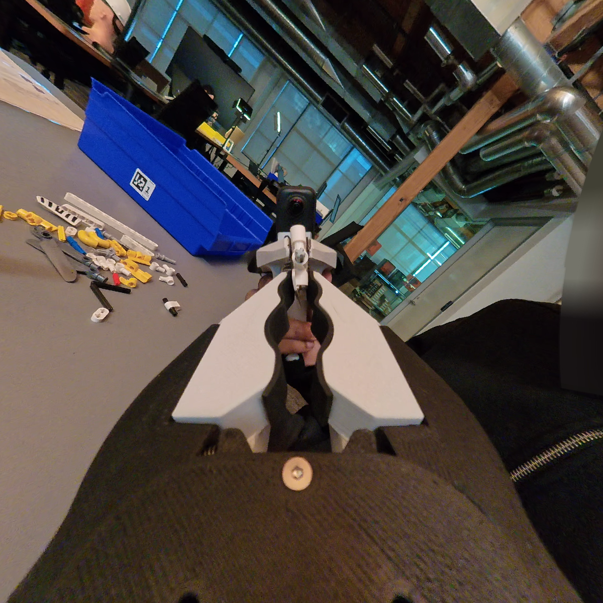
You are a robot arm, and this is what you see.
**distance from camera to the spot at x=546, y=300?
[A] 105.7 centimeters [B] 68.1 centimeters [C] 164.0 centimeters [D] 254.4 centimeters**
[D] 254.4 centimeters

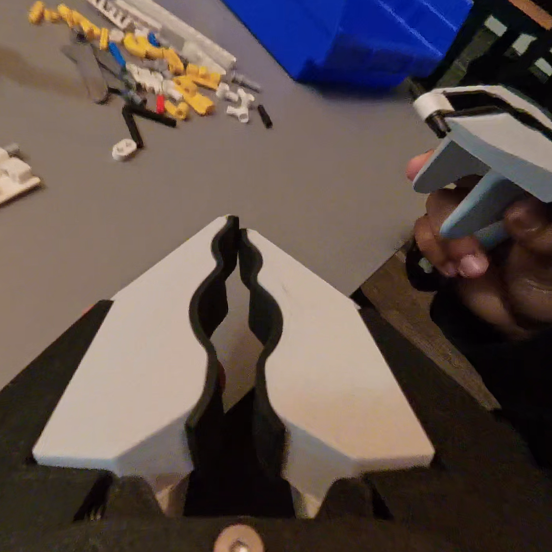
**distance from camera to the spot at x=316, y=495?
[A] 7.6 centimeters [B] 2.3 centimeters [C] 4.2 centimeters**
[A] 7.6 centimeters

